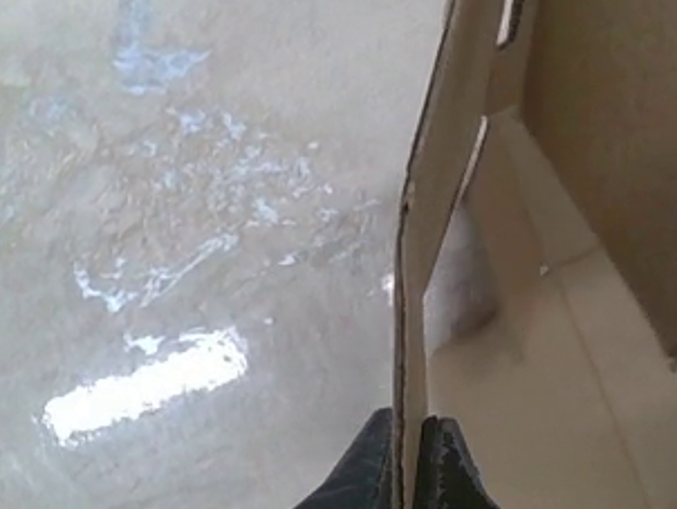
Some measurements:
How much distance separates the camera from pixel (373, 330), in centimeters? It's 29.8 centimeters away.
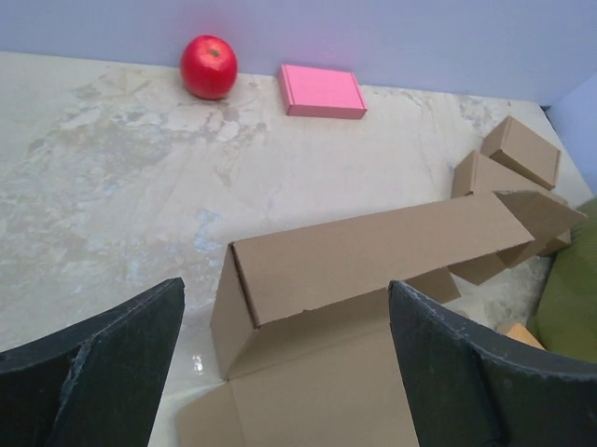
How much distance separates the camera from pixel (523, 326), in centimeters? It's 51.6 centimeters away.
